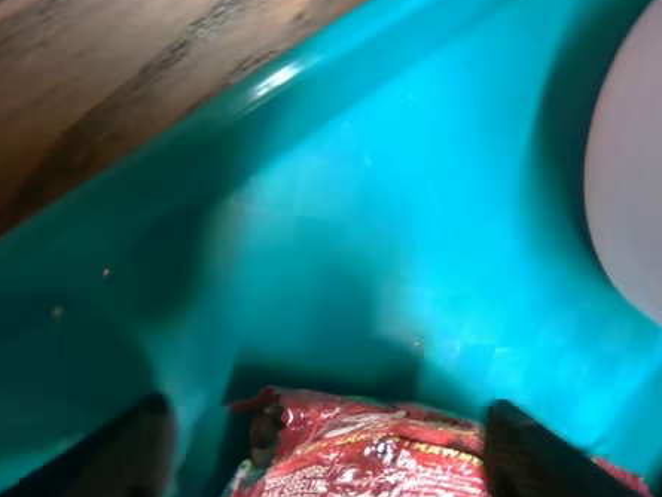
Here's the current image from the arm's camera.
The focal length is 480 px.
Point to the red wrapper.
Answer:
[372, 453]
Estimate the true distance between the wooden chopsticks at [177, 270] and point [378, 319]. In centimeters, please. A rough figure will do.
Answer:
wooden chopsticks not visible
